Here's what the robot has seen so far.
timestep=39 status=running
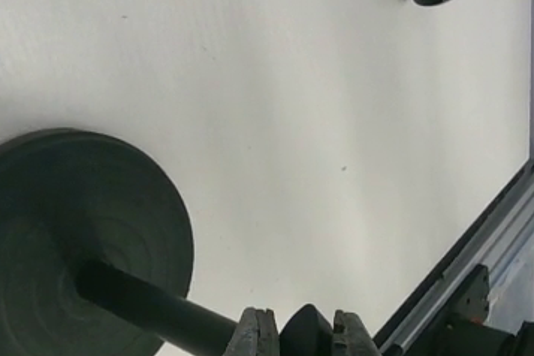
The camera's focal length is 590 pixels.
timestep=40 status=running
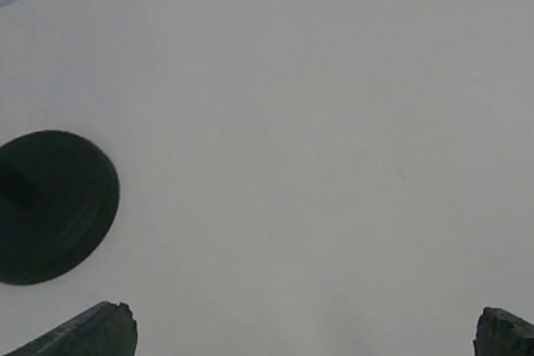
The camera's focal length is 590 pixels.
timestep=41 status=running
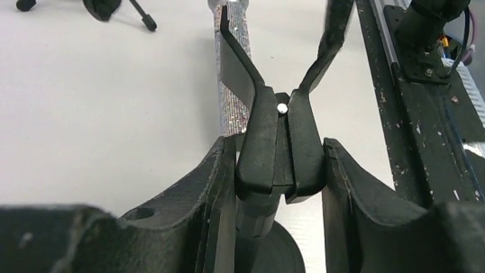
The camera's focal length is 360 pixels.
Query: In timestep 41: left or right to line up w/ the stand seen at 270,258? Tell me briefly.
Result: Left!
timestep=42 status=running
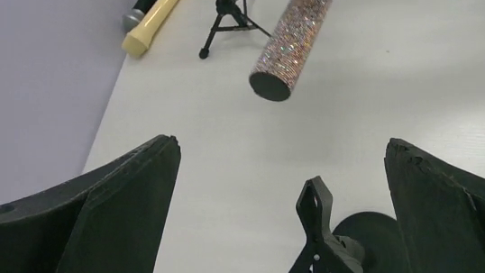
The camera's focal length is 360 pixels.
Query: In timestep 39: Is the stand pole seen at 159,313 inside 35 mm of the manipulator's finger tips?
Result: no
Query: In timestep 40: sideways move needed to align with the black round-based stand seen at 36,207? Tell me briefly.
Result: Should be 173 mm left.
